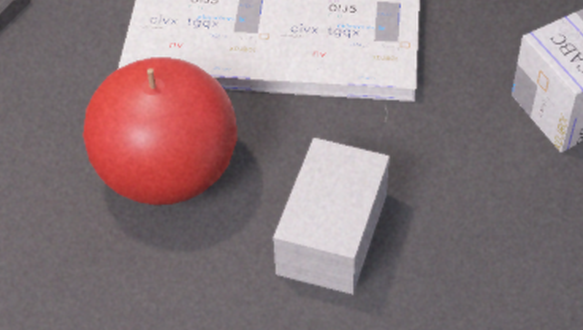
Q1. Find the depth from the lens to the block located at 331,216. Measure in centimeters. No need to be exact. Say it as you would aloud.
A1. forty-nine centimetres

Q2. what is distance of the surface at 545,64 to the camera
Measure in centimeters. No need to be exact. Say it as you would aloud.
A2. fifty-two centimetres

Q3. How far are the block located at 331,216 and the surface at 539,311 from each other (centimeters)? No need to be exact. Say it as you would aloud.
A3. ten centimetres

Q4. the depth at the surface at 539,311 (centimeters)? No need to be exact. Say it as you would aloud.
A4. forty-nine centimetres

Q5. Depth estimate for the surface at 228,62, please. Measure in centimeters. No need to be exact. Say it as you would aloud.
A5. fifty-seven centimetres

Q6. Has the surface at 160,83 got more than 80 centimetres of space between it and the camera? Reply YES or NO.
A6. NO

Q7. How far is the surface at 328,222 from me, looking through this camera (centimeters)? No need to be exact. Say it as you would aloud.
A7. forty-nine centimetres

